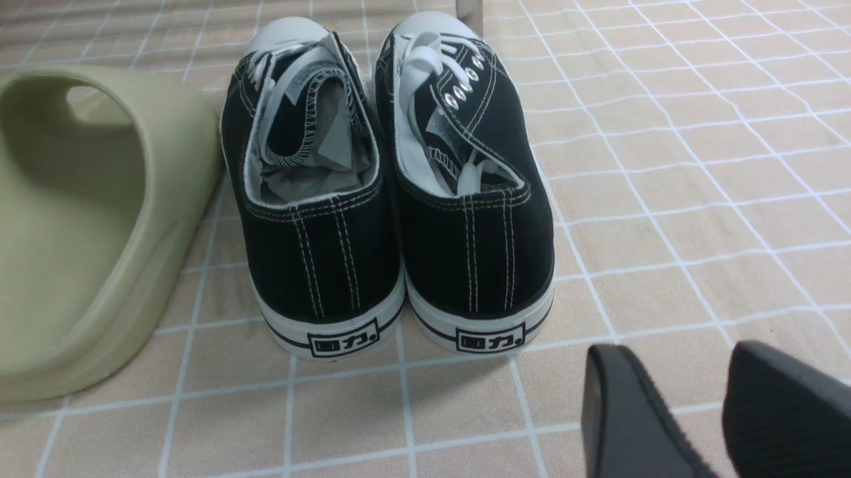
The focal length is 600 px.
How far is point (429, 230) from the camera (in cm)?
23.6
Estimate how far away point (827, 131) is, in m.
0.380
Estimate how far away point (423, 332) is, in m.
0.279
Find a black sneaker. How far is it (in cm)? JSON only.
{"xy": [300, 147], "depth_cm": 28.8}
